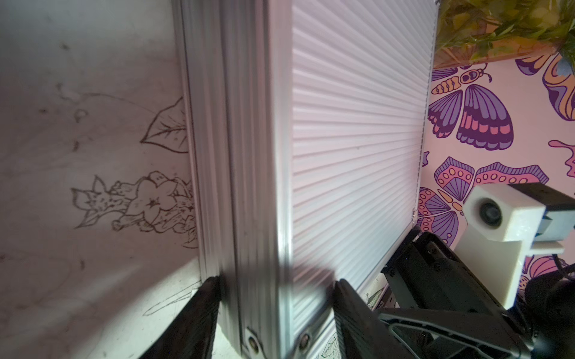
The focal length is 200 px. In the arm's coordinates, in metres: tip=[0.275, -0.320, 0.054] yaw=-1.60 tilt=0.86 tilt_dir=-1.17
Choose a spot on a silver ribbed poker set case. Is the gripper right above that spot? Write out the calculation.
Silver ribbed poker set case: at (342, 155)
Spot straight below the gripper: (278, 289)
Gap right in the image ≈ 0.012 m
Gap up in the image ≈ 0.059 m
Image right, in the arm's axes = (cos(yaw), sin(yaw)) = (cos(-1.60), sin(-1.60)) = (-0.029, -1.000)
Image up, in the arm's axes = (-sin(yaw), cos(yaw)) = (1.000, -0.029)
Move = gap right × image right + gap up × image up = 0.012 × (-0.029, -1.000) + 0.059 × (1.000, -0.029) = (0.059, -0.014) m
Goal = tip + move = (0.275, -0.320) + (0.059, -0.014) = (0.334, -0.334) m
Length of the move = √(0.059² + (-0.014)²) = 0.061 m
Lined up (within 0.02 m)? 0.061 ≥ 0.02, so no
